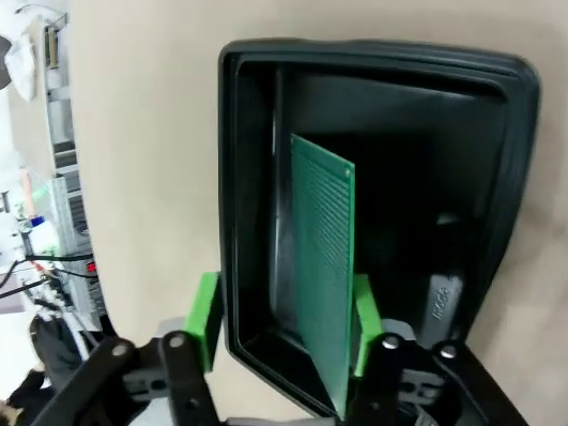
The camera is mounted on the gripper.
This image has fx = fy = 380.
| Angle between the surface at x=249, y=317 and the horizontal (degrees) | 79 |
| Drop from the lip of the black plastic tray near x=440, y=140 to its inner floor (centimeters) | 2.7 |
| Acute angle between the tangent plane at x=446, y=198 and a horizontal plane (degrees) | 2 |
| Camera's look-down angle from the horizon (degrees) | 43 |
